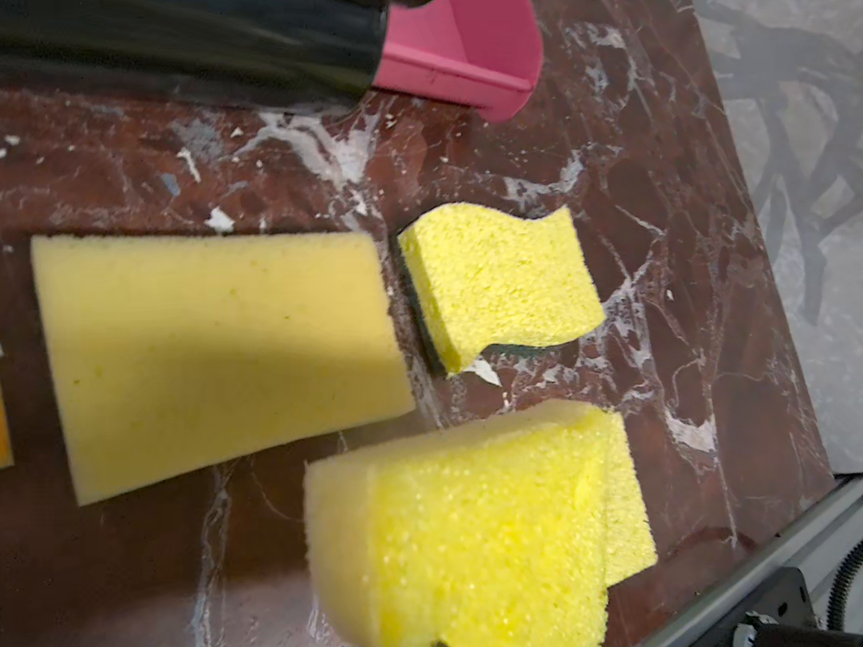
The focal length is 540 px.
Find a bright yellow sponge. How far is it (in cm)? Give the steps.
Location: (499, 269)
Endpoints: (479, 206), (522, 345)
Size in pixels = sqrt((522 - 479)^2 + (345 - 206)^2) = 145 px
Actual size ≈ 6.5 cm
Depth = focal length * actual size / size in pixels = 540 * 6.5 / 145 = 24.2 cm
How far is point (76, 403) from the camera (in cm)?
14.7
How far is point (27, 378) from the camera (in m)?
0.159
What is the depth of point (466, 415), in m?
0.253
